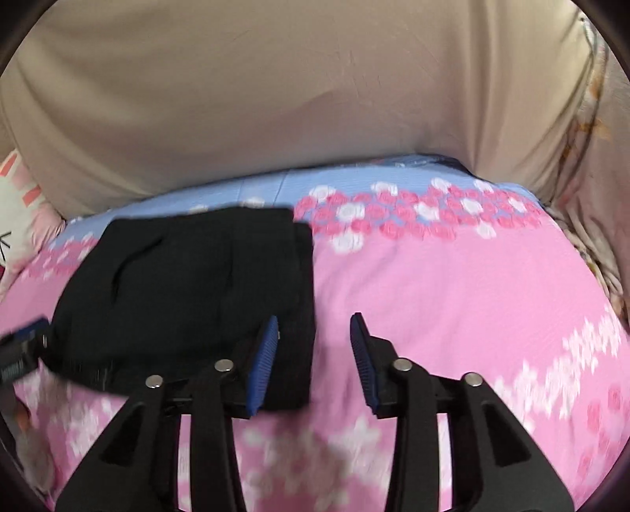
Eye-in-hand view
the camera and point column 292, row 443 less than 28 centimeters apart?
Yes.
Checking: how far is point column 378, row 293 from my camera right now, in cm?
Approximately 24.2 centimeters.
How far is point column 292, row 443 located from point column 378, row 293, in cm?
Approximately 16.6 centimeters.
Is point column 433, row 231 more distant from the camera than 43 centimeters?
No.
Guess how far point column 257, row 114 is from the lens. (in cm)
The camera is 26.7 centimeters from point column 257, row 114.
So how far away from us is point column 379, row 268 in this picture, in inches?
It's 10.5 inches away.
